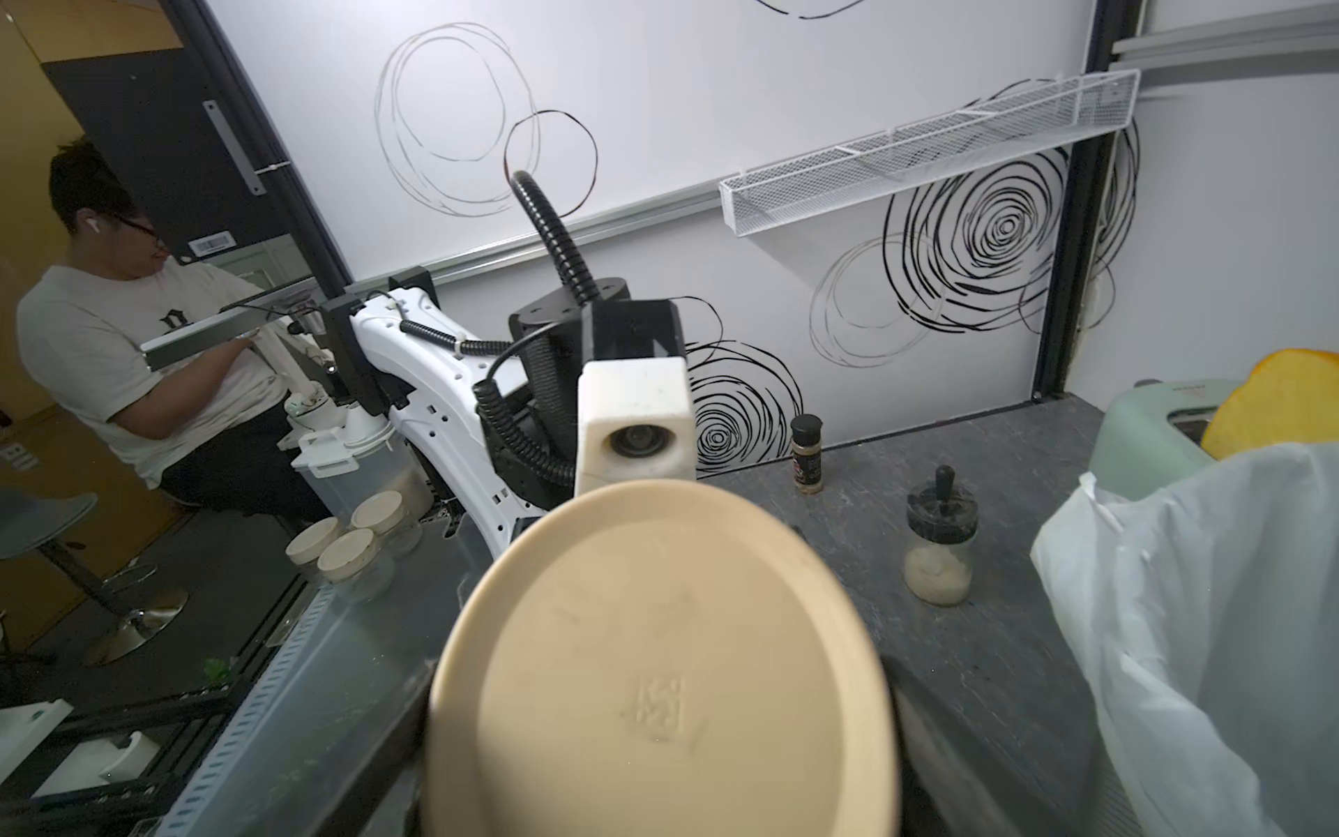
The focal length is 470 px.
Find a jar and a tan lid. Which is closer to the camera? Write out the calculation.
Jar: pixel (356, 568), depth ≈ 68.2 cm
Tan lid: pixel (662, 687), depth ≈ 7.2 cm
Depths: 7.2 < 68.2
Answer: tan lid
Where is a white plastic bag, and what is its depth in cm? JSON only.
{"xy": [1192, 579], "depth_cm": 20.2}
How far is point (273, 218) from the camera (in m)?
0.722
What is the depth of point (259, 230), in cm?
71.5
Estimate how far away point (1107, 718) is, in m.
0.163
